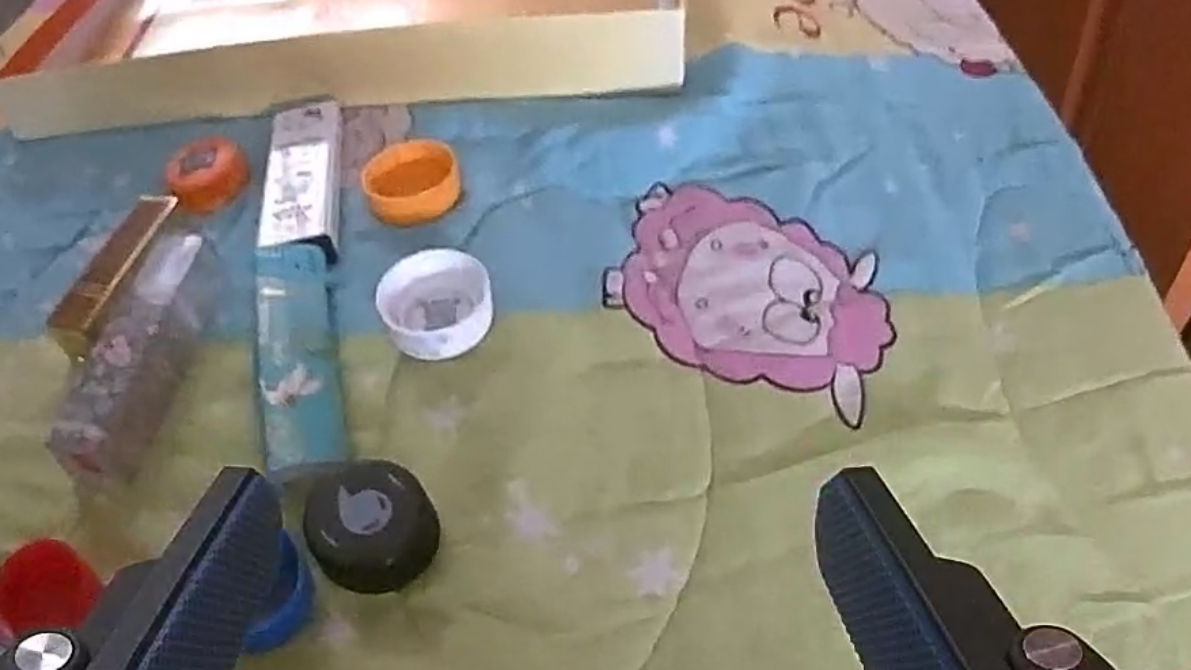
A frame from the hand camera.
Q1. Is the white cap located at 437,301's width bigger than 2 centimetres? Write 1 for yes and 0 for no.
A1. 1

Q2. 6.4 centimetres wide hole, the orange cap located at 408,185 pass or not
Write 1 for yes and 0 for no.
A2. 1

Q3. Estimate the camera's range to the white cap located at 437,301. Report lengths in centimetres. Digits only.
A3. 22.6

